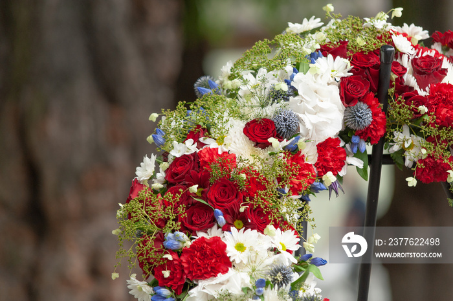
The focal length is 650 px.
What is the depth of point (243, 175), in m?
0.76
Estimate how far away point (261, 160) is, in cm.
78.2
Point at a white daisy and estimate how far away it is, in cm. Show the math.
Position in the image: (304, 25)
Opposite edges: (286, 30), (323, 22)
Size in the image = sqrt((323 - 286)**2 + (30 - 22)**2) = 38 px
True size ~ 5.3 cm
Distance = focal length * true size / size in the image = 650 * 5.3 / 38 = 90.7 cm
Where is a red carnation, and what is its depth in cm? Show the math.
Position in the image: (376, 122)
Opposite edges: (373, 94), (373, 144)
Size in the image = 144 - 94 = 50 px
True size ~ 6.3 cm
Distance = focal length * true size / size in the image = 650 * 6.3 / 50 = 81.9 cm
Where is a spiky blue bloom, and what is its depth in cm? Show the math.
Position in the image: (286, 123)
Opposite edges: (283, 110), (290, 138)
Size in the image = sqrt((290 - 283)**2 + (138 - 110)**2) = 29 px
True size ~ 3.6 cm
Distance = focal length * true size / size in the image = 650 * 3.6 / 29 = 80.7 cm
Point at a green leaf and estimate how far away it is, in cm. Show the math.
Position in the image: (365, 164)
Opposite edges: (360, 151), (365, 180)
Size in the image = sqrt((365 - 360)**2 + (180 - 151)**2) = 29 px
True size ~ 3.8 cm
Distance = focal length * true size / size in the image = 650 * 3.8 / 29 = 85.2 cm
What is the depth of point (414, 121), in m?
0.84
